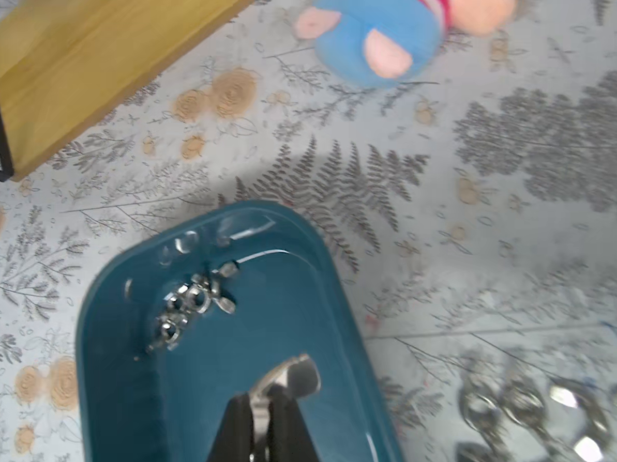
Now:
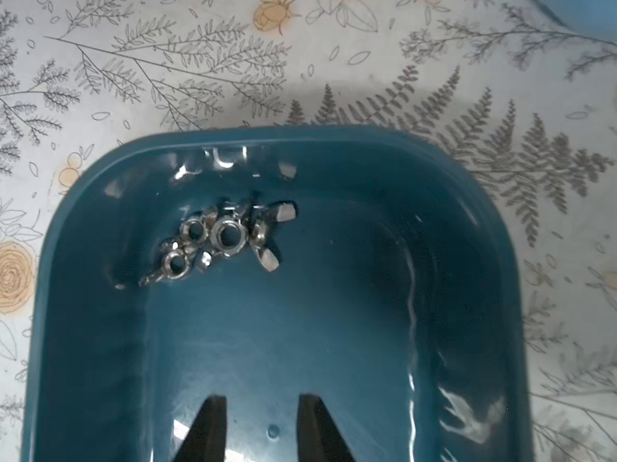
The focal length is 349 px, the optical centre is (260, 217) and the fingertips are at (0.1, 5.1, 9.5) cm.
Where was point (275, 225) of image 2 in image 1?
[224, 280]
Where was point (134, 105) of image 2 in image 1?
[122, 235]
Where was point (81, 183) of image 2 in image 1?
[89, 295]
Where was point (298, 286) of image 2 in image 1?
[251, 315]
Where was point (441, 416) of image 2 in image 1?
[365, 371]
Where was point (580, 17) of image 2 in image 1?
[361, 82]
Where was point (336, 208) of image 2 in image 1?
[262, 252]
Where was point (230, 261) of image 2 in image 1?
[204, 316]
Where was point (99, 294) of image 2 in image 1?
[121, 368]
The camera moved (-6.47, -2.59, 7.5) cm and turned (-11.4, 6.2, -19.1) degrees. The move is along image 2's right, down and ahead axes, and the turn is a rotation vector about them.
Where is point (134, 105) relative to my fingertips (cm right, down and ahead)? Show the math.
Match in image 1: (122, 235)
Lens distortion: small
Corrected for the turn = (122, 235) rotated by (11.4, -6.2, 19.1) degrees = (87, 109)
Shift in x = 87 - 134 = -47 px
Pixels from centre = 87 - 260 = -173 px
Depth = (focal length * move right - pixels from centre * move ahead) / shift = (349 * (-6.47) - (-173) * 7.5) / (-47) = (-2258.03 - (-1297.5)) / (-47) = -960.53 / (-47) = 20.4 cm
Right of the camera: about -7.4 cm
Down from the camera: about -6.1 cm
Offset = (right, down, depth) - fingertips = (-7.4, -6.1, 20.4) - (0.1, 5.1, 9.5) = (-7.5, -11.2, 10.9) cm
If I closed now, would that point be between the fingertips? no
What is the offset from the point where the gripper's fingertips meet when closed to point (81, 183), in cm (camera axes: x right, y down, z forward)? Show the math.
Match in image 1: (89, 295)
Lens distortion: small
Corrected for the turn = (89, 295) rotated by (11.4, -6.2, 19.1) degrees = (36, 159)
Shift in x = 36 - 81 = -45 px
Pixels from centre = 36 - 260 = -224 px
Depth = (focal length * move right - pixels from centre * move ahead) / shift = (349 * (-6.47) - (-224) * 7.5) / (-45) = (-2258.03 - (-1680)) / (-45) = -578.03 / (-45) = 12.8 cm
Right of the camera = (x - centre x) * depth / focal length = (81 - 260) * 12.8 / 349 = -6.6 cm
Down from the camera = (y - centre y) * depth / focal length = (183 - 217) * 12.8 / 349 = -1.2 cm
Offset = (right, down, depth) - fingertips = (-6.6, -1.2, 12.8) - (0.1, 5.1, 9.5) = (-6.7, -6.3, 3.3) cm
If I closed now, would that point be between the fingertips? no
